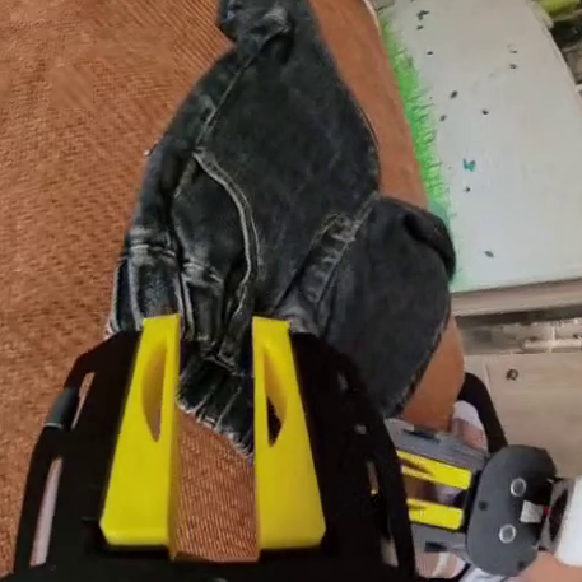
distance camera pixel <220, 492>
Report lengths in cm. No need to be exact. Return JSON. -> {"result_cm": 32}
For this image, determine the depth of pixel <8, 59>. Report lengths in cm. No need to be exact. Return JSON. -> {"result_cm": 22}
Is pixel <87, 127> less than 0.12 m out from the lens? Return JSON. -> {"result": false}
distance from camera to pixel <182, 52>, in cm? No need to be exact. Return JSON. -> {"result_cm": 38}
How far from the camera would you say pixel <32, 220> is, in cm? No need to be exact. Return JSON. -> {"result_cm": 23}
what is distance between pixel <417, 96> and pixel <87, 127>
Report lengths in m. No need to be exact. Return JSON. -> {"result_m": 2.29}
